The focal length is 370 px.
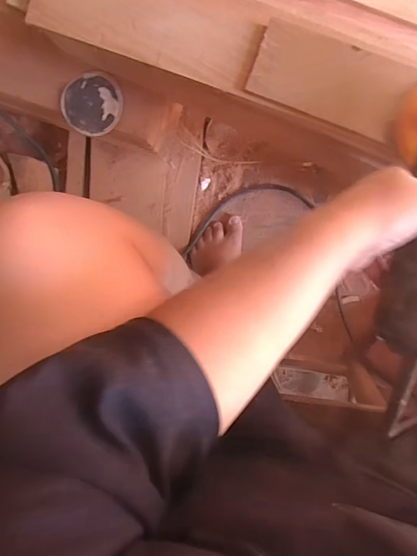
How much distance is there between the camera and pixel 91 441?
19.9 cm

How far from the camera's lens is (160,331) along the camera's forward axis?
0.788 ft

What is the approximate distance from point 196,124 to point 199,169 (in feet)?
0.284

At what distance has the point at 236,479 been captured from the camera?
28.2 centimetres

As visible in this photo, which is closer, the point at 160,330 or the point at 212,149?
the point at 160,330

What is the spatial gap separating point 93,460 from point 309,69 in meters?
0.425

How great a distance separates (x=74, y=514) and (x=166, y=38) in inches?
18.22

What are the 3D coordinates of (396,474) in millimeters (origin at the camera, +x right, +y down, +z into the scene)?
(194, 203, 377)

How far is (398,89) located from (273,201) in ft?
1.221

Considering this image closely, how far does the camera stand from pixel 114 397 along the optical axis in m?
0.213

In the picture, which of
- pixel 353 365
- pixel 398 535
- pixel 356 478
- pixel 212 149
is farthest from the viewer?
pixel 212 149

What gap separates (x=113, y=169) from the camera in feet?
2.434

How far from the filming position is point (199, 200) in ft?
2.515

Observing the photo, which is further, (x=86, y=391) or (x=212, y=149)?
(x=212, y=149)

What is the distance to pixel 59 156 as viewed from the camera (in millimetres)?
776

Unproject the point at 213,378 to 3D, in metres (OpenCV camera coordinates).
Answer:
(0.003, 0.066, 0.242)

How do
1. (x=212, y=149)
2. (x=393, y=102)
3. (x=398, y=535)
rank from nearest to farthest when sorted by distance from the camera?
(x=398, y=535), (x=393, y=102), (x=212, y=149)

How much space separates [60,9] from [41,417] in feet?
1.543

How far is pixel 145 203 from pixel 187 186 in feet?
0.310

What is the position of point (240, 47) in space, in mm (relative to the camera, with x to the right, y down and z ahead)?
(36, -258, 410)

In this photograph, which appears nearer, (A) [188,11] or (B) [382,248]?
(B) [382,248]

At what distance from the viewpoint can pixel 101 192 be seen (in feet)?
2.447

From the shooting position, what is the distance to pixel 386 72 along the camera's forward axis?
39.2 cm
